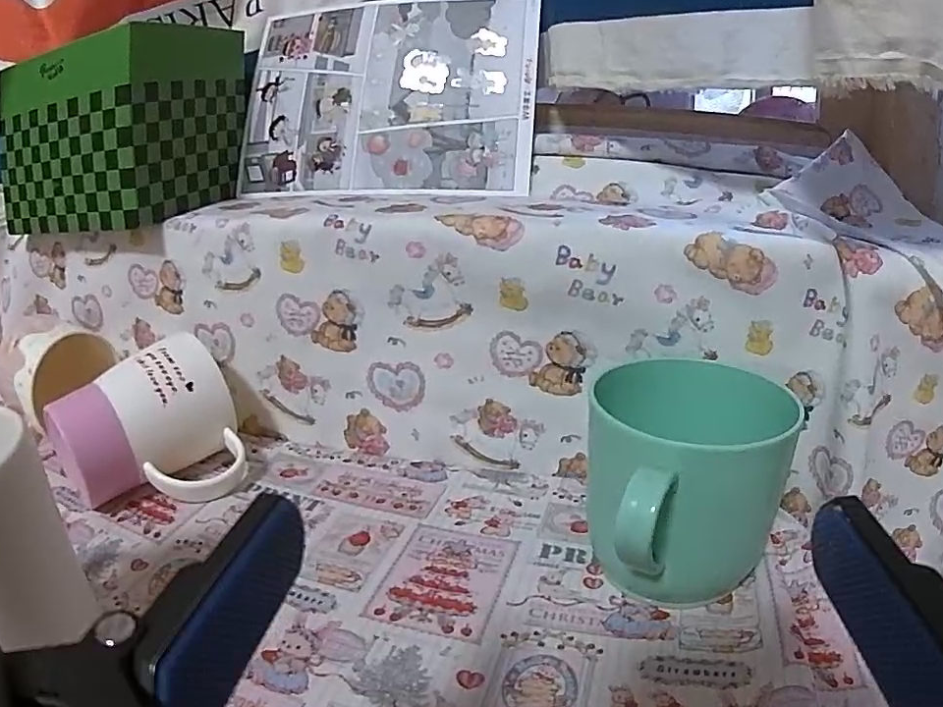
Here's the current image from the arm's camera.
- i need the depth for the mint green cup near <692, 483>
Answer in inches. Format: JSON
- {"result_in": 8.2}
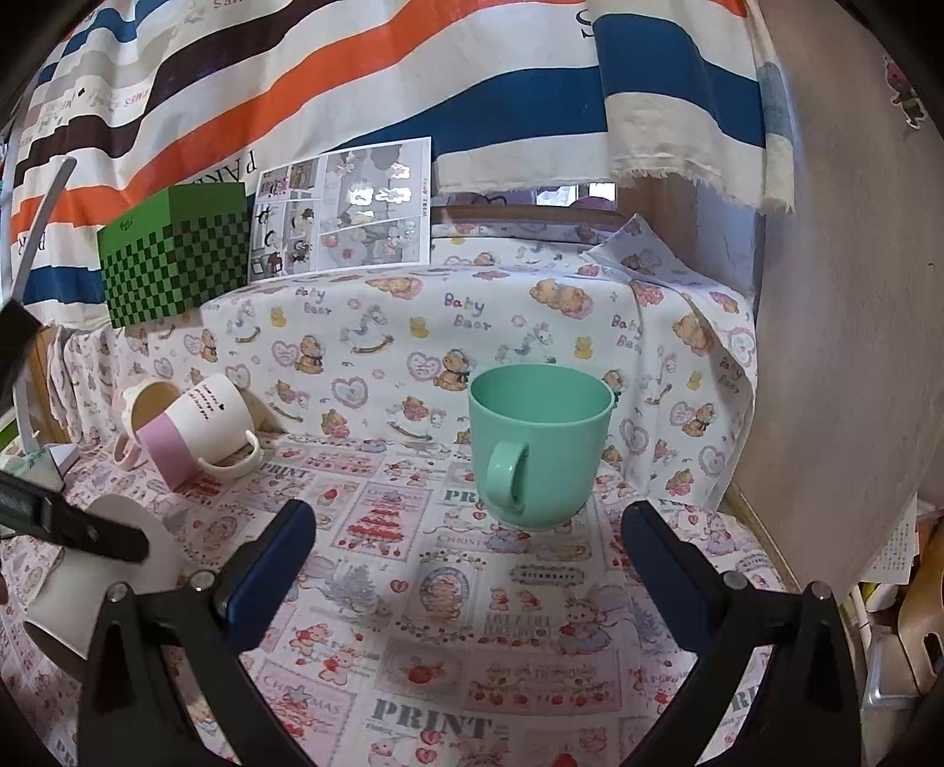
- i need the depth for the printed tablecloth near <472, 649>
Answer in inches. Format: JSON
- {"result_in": 5.9}
